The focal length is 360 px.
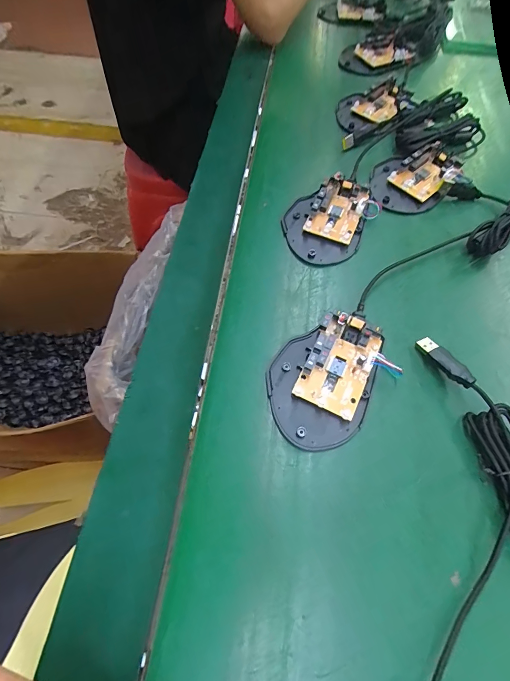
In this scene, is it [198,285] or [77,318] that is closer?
[198,285]

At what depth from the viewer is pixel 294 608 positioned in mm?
203

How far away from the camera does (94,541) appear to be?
206mm

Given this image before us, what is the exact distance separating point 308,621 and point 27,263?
0.891 metres

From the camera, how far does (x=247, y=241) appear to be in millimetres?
325

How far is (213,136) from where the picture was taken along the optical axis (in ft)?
1.261

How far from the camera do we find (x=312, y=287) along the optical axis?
0.302 metres

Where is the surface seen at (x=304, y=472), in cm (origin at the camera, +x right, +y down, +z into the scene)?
(3.2, 8.6, 23.3)

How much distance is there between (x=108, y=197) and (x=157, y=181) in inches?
31.18

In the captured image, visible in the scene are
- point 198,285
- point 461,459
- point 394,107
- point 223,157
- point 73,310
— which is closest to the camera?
point 461,459

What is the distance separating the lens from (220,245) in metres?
0.320

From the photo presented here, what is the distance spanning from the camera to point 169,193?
0.820 meters

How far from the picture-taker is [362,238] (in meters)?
0.325

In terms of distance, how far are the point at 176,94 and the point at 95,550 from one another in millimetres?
664

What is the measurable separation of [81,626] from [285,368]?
190 mm

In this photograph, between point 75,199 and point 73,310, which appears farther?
point 75,199

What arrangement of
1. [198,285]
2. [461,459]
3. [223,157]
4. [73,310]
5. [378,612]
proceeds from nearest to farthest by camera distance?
[378,612] < [461,459] < [198,285] < [223,157] < [73,310]

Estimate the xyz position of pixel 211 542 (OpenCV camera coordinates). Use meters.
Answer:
(-0.026, 0.122, 0.216)

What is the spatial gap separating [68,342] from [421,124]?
3.365ft

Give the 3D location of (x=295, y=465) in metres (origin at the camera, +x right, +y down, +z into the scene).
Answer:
(0.027, 0.082, 0.235)

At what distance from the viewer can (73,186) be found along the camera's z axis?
57.09 inches

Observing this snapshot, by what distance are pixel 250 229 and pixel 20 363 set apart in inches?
37.46
